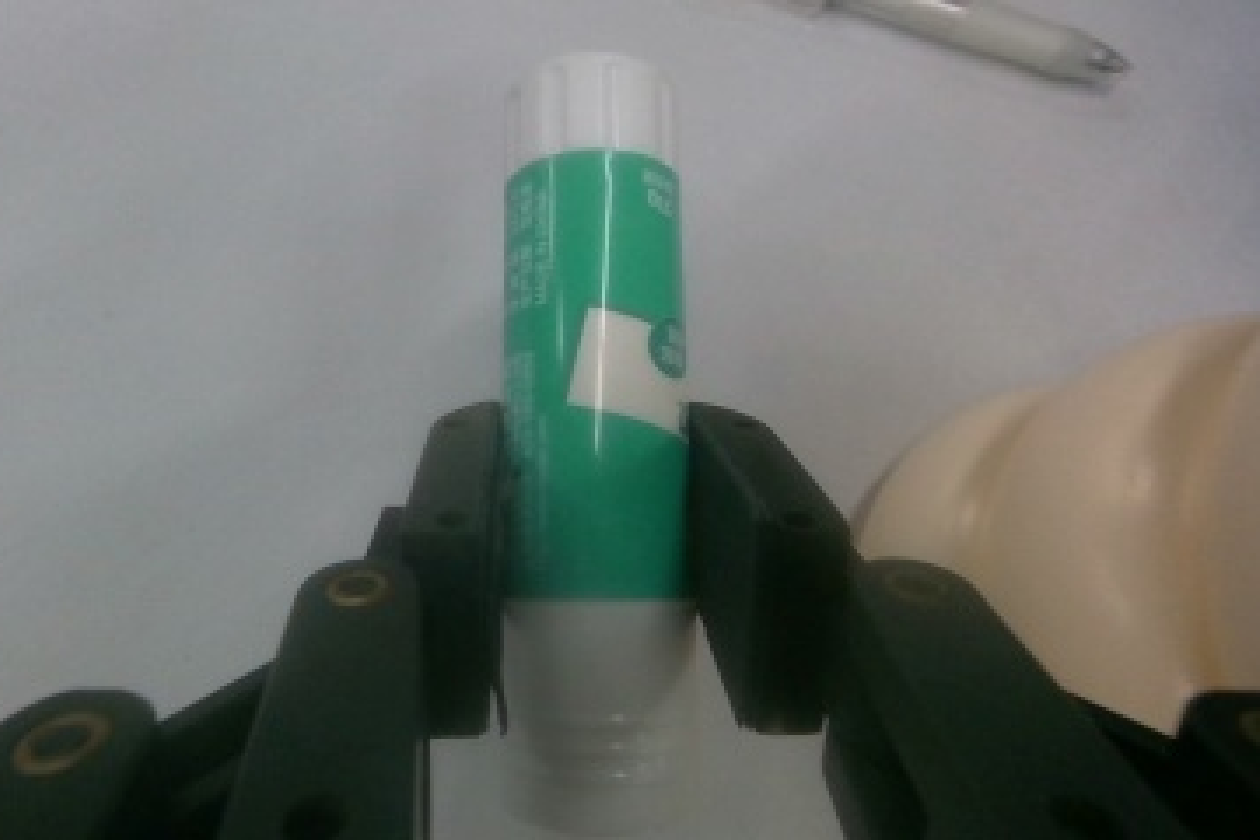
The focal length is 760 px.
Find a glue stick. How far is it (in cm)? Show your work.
Position in the image: (600, 614)
Edges: (509, 442), (684, 442)
Size in pixels = 684 - 509 = 175 px
Real size: about 1.9 cm
Depth = focal length * real size / size in pixels = 760 * 1.9 / 175 = 8.3 cm
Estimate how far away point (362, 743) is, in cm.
5.2
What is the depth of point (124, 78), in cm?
14.9
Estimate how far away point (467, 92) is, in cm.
16.5
